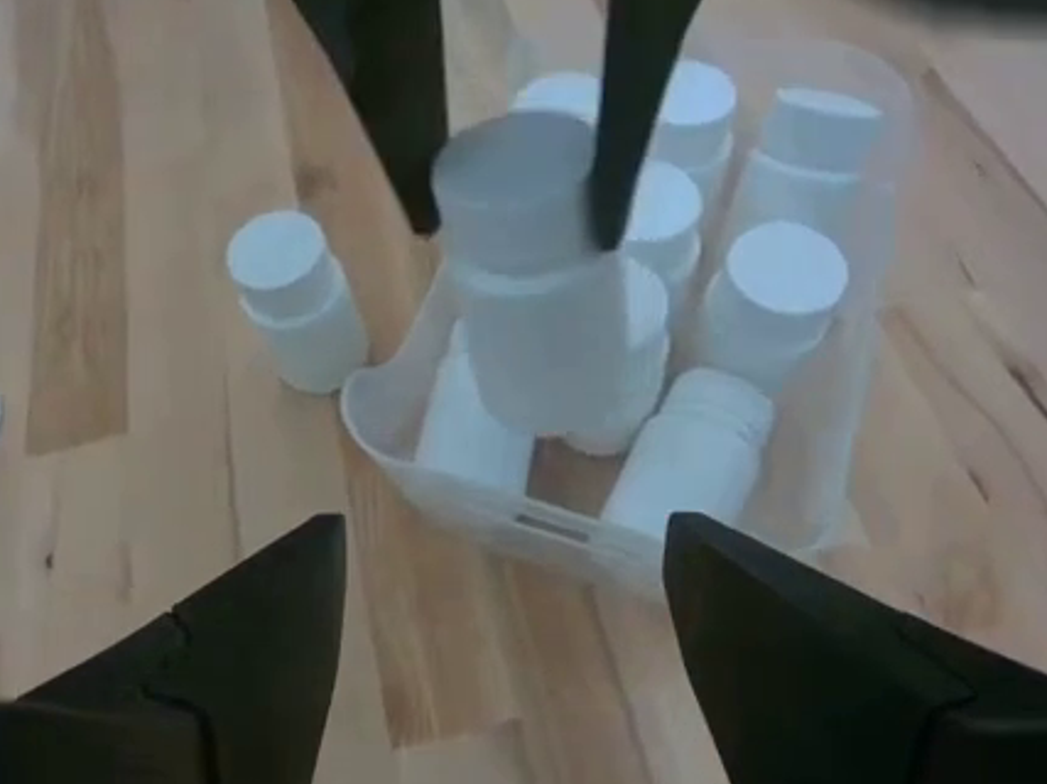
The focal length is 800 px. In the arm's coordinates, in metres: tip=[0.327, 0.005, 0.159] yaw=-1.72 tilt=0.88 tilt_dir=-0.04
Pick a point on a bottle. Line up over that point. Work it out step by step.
Bottle: at (285, 268)
Spot straight below the gripper: (532, 725)
Gap right in the picture ~ -0.077 m
Gap up in the picture ~ 0.139 m
Picture right, in the arm's axes = (cos(yaw), sin(yaw)) = (cos(-1.72), sin(-1.72)) = (-0.149, -0.989)
Picture up, in the arm's axes = (-sin(yaw), cos(yaw)) = (0.989, -0.149)
Move = gap right * picture right + gap up * picture up = -0.077 * (-0.149, -0.989) + 0.139 * (0.989, -0.149) = (0.149, 0.055) m
Goal = tip + move = (0.327, 0.005) + (0.149, 0.055) = (0.476, 0.060) m
Distance to move = sqrt(0.149**2 + 0.055**2) = 0.159 m
Lined up before the move (within 0.02 m)? 0.159 >= 0.02, so no
